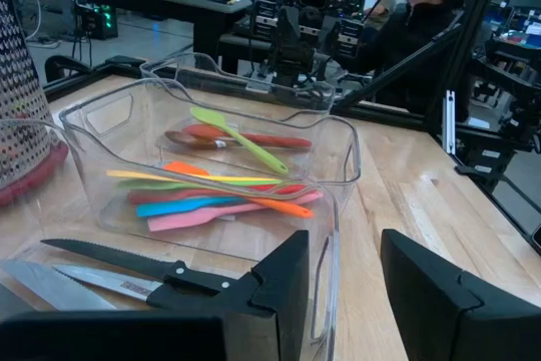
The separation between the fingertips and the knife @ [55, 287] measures 234 mm.
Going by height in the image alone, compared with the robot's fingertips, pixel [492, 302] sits lower.
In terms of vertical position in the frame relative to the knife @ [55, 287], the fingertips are further up.
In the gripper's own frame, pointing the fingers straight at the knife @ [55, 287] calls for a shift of 194 mm to the left and 92 mm down.
